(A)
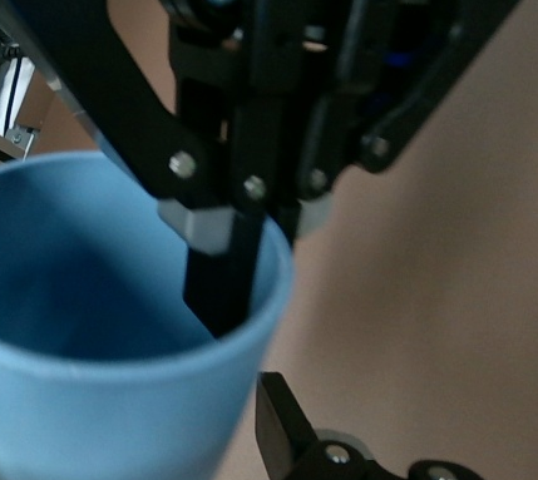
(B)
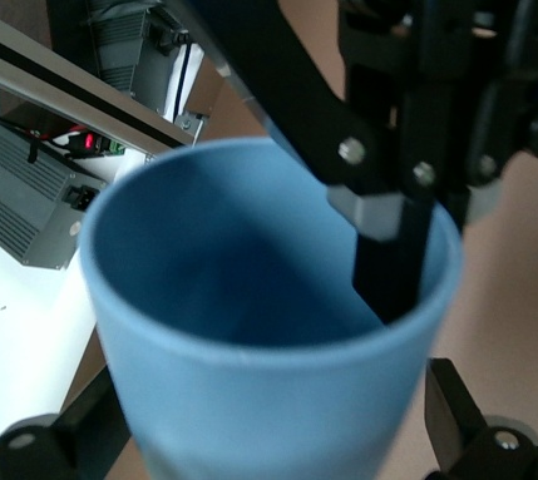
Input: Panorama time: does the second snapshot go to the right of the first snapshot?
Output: No.
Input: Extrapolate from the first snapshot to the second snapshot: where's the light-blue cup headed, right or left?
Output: Right.
